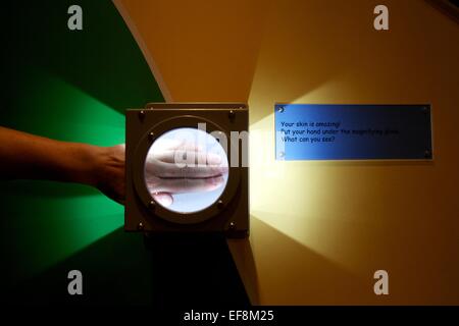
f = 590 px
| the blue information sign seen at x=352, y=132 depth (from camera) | 39 inches |
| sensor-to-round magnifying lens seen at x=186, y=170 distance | 35 inches |
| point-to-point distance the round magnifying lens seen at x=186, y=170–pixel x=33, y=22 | 16 inches |
